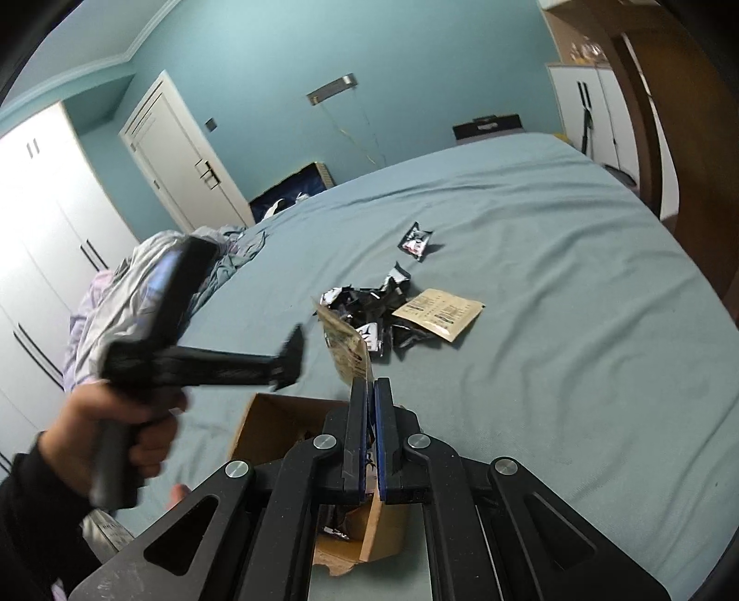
In the comparison between the surface at (456, 251) and the surface at (444, 377), the closer to the camera is the surface at (444, 377).
In the comparison between the surface at (174, 149) and the surface at (499, 162), the closer to the camera is the surface at (499, 162).
In the comparison between the surface at (264, 83) and the surface at (195, 466), the closer to the camera is the surface at (195, 466).
The Euclidean distance from the surface at (195, 466) to the surface at (456, 251) measures 0.545 m.
The surface at (424, 365) appears at a camera distance of 0.320 m.
The vector from the surface at (424, 365) to the surface at (264, 83) has a length of 2.088 m.
The actual distance between the surface at (499, 162) and the surface at (174, 149) is close to 2.575 m.
